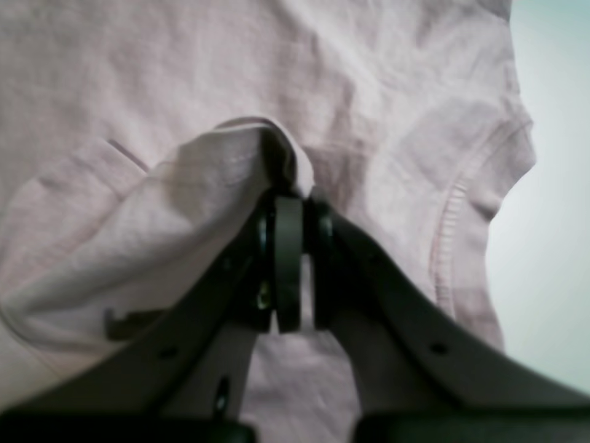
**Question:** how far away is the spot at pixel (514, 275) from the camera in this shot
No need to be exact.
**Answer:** From where the picture was taken, the spot at pixel (514, 275) is about 0.21 meters away.

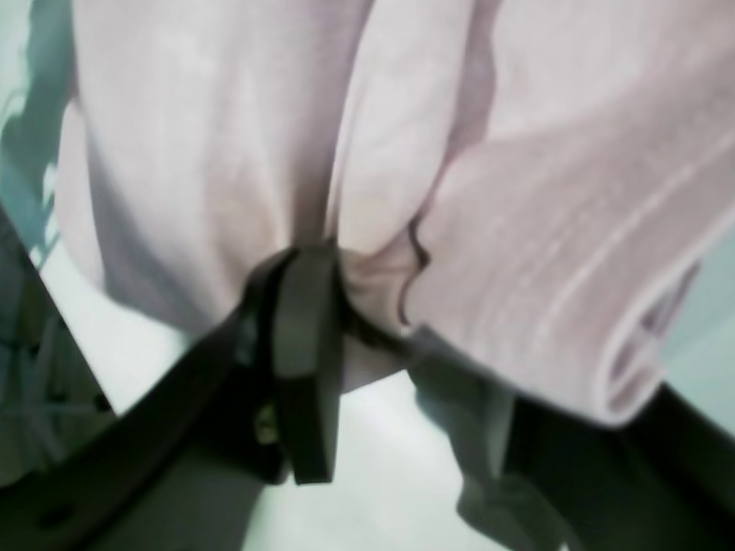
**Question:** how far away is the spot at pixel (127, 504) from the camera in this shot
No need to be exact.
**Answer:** From where the picture was taken, the spot at pixel (127, 504) is about 0.06 meters away.

